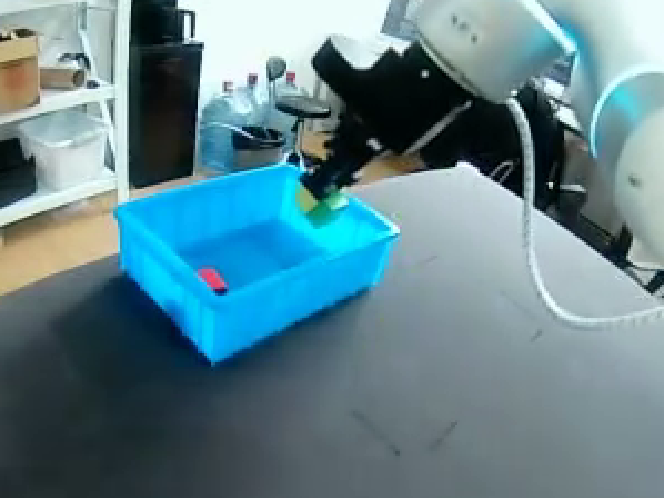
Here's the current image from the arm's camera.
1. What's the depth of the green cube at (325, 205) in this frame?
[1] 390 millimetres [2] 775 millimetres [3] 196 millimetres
1
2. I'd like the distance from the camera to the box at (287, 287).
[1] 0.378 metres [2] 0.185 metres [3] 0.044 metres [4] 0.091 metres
1
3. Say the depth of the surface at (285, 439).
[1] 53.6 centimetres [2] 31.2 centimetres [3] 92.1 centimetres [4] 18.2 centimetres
2
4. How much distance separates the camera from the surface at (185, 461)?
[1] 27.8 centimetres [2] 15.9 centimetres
1
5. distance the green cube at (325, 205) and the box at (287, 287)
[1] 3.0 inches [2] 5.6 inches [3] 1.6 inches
1
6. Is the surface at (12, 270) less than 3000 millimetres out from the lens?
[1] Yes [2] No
1
